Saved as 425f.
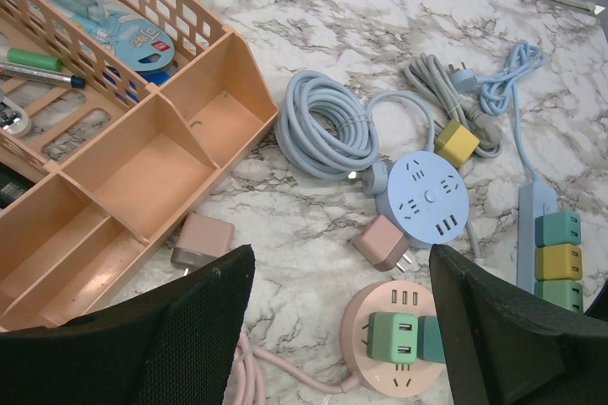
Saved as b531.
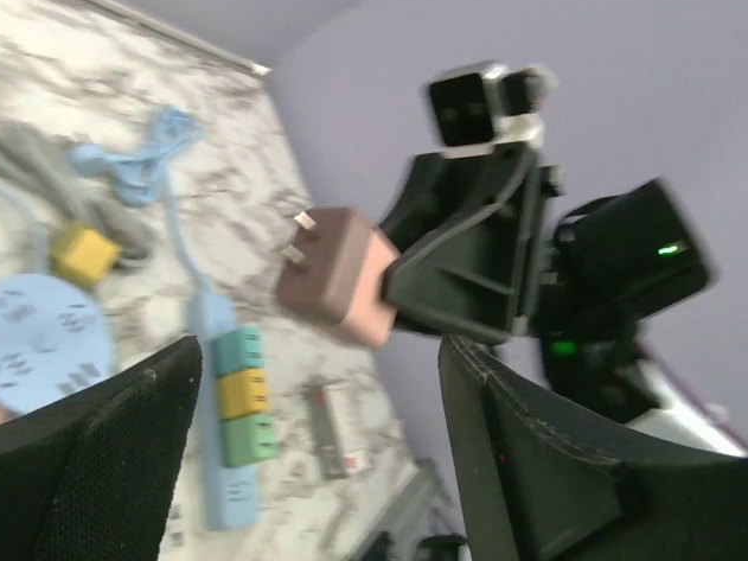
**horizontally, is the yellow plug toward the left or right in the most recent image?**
left

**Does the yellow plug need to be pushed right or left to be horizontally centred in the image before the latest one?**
left

